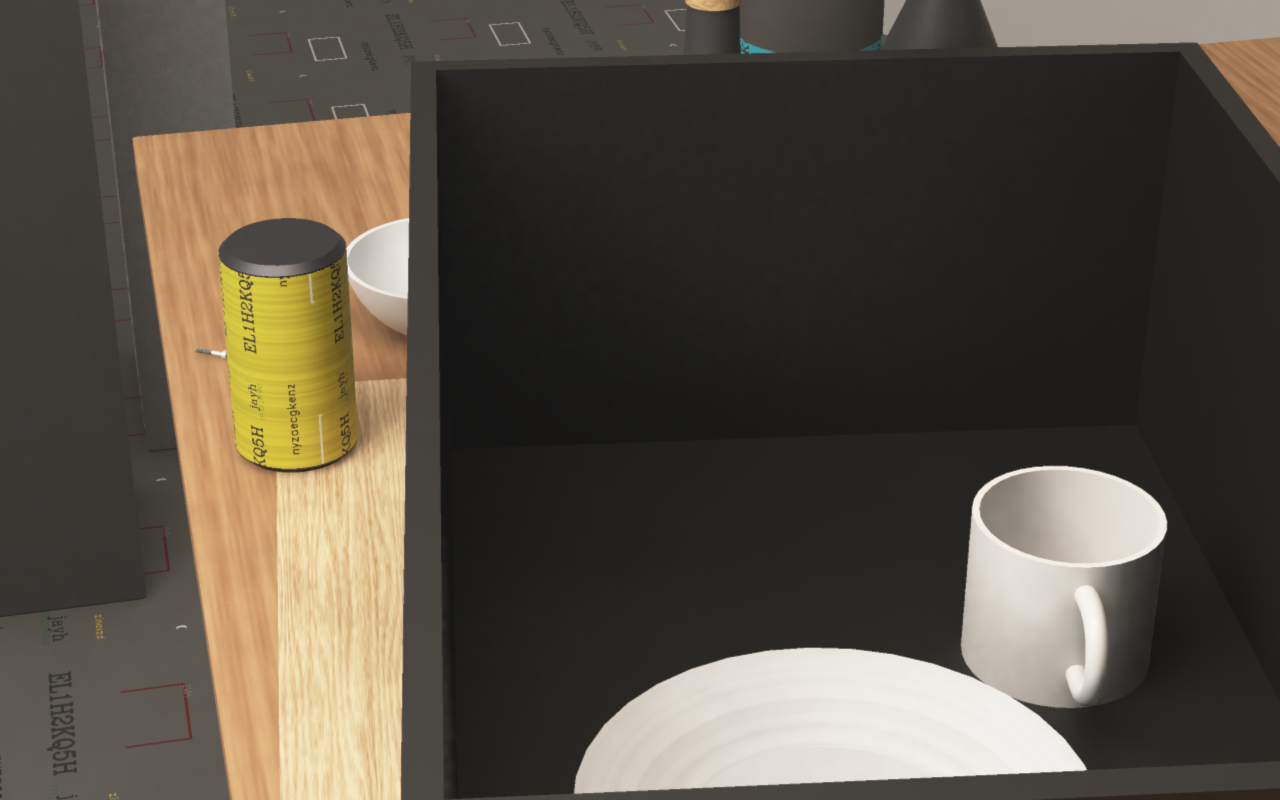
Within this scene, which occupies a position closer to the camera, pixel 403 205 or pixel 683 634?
pixel 683 634

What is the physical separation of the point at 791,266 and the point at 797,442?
10.3 cm

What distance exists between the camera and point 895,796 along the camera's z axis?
69.4 centimetres

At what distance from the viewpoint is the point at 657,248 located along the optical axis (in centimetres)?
125.0

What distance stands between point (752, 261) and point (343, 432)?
236 mm

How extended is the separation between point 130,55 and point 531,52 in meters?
1.502

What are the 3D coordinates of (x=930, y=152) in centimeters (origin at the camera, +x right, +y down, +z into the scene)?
(14.9, -12.7, 123.6)

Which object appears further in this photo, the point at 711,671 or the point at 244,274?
the point at 244,274

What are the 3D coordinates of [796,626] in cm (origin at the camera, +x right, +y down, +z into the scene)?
(7.5, 10.8, 115.2)

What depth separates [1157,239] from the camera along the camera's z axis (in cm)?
127.1

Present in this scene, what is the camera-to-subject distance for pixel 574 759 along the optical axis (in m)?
1.061

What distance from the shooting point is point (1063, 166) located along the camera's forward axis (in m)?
1.246

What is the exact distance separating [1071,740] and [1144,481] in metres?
0.237

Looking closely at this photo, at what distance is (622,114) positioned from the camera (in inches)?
47.75

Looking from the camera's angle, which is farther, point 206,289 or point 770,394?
point 206,289

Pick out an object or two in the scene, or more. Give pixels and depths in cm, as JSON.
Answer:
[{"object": "can", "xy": [289, 344], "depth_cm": 124.1}]

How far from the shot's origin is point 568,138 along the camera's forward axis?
121.7cm

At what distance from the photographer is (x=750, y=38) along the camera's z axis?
1.410 metres
